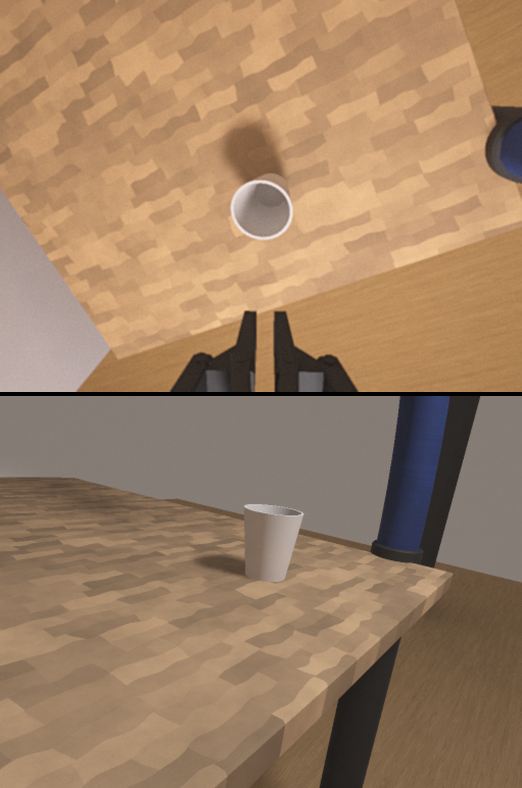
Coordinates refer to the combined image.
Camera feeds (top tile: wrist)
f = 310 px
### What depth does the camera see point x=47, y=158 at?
Depth: 507mm.

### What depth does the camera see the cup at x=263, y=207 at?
Depth: 456mm.

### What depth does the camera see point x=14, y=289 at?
Depth: 574mm.

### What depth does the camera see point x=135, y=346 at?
Depth: 593mm.

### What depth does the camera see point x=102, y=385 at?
Depth: 1876mm.

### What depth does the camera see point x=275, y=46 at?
Depth: 401mm.

